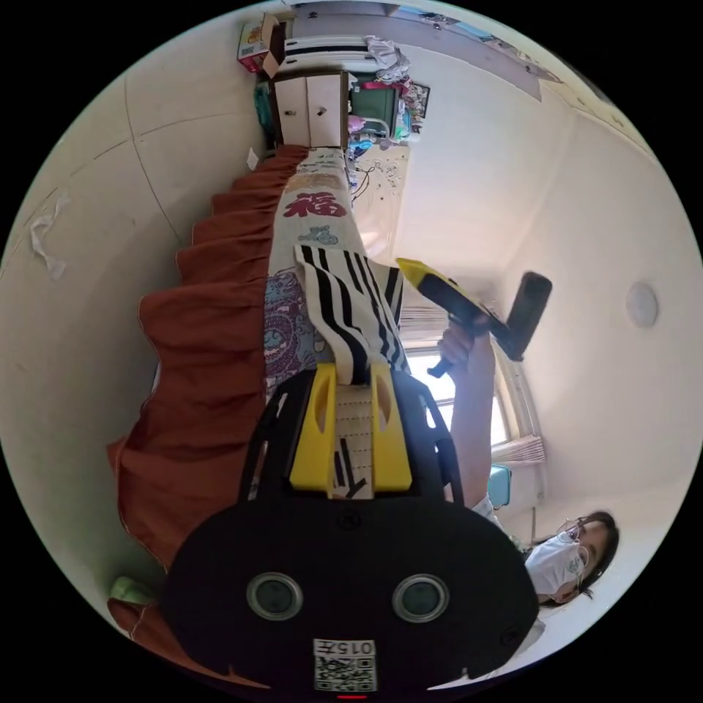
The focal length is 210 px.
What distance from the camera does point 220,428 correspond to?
200 millimetres

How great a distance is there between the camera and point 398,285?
1.113 ft
